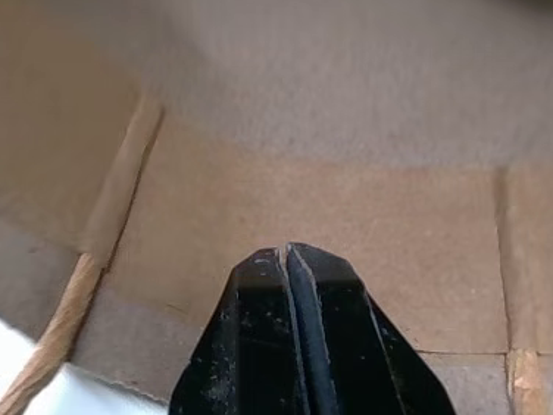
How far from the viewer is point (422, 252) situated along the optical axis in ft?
0.400

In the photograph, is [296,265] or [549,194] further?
[549,194]

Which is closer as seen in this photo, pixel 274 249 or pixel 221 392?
pixel 221 392

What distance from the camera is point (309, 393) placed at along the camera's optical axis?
6.5cm

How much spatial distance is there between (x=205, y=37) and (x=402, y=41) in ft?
0.164

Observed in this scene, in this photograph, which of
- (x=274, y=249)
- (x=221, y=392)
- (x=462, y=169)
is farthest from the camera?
(x=462, y=169)

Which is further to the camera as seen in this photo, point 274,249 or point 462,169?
point 462,169

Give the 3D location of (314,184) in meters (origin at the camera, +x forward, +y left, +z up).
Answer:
(0.135, -0.008, 0.005)

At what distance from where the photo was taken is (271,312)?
74mm

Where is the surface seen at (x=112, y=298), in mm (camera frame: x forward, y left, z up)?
(107, 31, -17)

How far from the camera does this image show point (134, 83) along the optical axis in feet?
0.459

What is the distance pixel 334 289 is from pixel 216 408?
2.3 centimetres

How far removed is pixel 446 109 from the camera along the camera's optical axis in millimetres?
145

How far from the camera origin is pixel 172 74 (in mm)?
144

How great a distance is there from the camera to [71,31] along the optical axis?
136mm

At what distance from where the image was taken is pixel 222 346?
0.069 meters

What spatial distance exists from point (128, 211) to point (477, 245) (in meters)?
0.072

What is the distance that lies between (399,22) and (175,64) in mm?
58

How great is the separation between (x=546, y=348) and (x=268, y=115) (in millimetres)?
78

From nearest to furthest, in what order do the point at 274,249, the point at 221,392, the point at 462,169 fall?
the point at 221,392, the point at 274,249, the point at 462,169

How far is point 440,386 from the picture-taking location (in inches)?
2.68

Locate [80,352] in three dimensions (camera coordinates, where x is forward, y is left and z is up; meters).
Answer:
(0.100, 0.035, -0.026)

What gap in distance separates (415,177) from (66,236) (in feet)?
0.257
